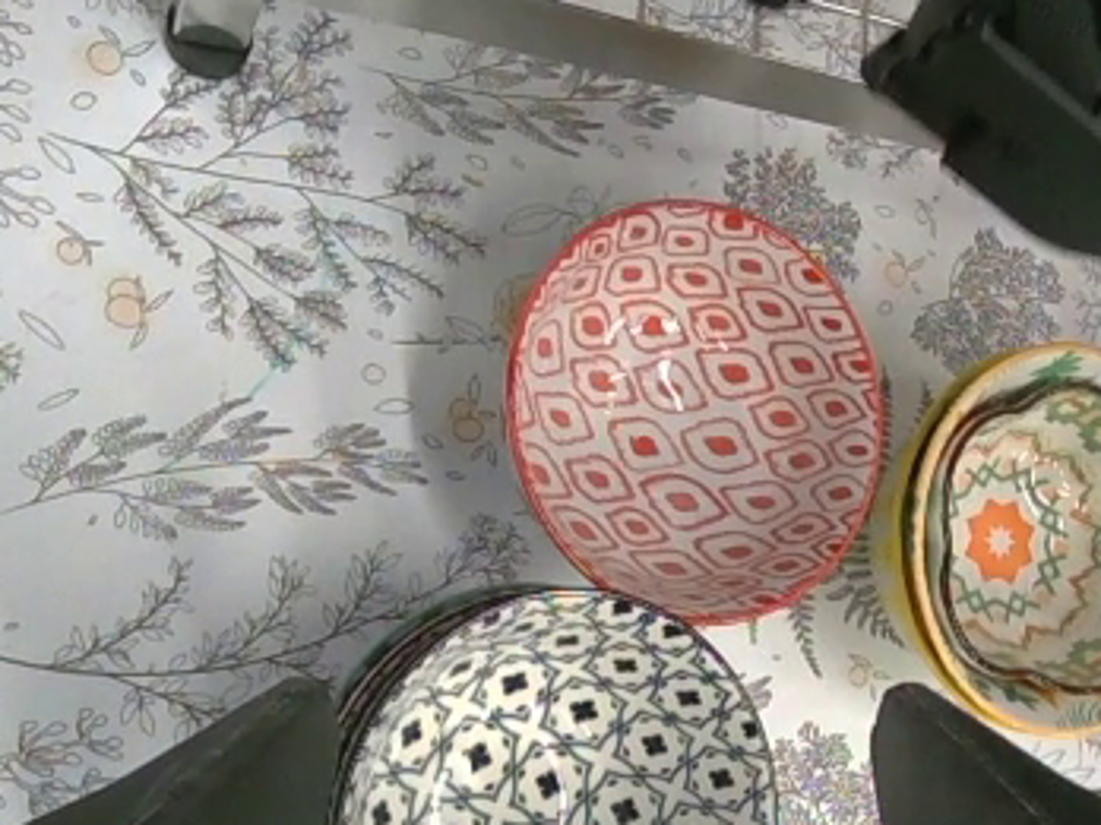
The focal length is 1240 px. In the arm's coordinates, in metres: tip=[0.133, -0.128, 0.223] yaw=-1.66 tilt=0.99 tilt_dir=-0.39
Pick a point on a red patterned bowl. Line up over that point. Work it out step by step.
Red patterned bowl: pixel (697, 380)
Going straight down, the gripper lands at: (293, 656)
Error right in the image ≈ 0.120 m
Error up in the image ≈ 0.085 m
Image right, in the arm's axes = (cos(yaw), sin(yaw)) = (cos(-1.66), sin(-1.66)) = (-0.089, -0.996)
Image up, in the arm's axes = (-sin(yaw), cos(yaw)) = (0.996, -0.089)
Move = error right * image right + error up * image up = 0.120 * (-0.089, -0.996) + 0.085 * (0.996, -0.089) = (0.074, -0.127) m
Goal = tip + move = (0.133, -0.128) + (0.074, -0.127) = (0.207, -0.255) m
Distance to move = sqrt(0.074^2 + (-0.127)^2) = 0.147 m
Lined up before moving (within 0.02 m)? 0.147 >= 0.02, so no
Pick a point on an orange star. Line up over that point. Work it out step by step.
Orange star: pixel (998, 535)
Going straight down, the gripper lands at: (293, 656)
Error right in the image ≈ 0.225 m
Error up in the image ≈ 0.038 m
Image right, in the arm's axes = (cos(yaw), sin(yaw)) = (cos(-1.66), sin(-1.66)) = (-0.089, -0.996)
Image up, in the arm's axes = (-sin(yaw), cos(yaw)) = (0.996, -0.089)
Move = error right * image right + error up * image up = 0.225 * (-0.089, -0.996) + 0.038 * (0.996, -0.089) = (0.018, -0.227) m
Goal = tip + move = (0.133, -0.128) + (0.018, -0.227) = (0.151, -0.355) m
Distance to move = sqrt(0.018^2 + (-0.227)^2) = 0.228 m
Lined up before moving (within 0.02 m)? 0.228 >= 0.02, so no
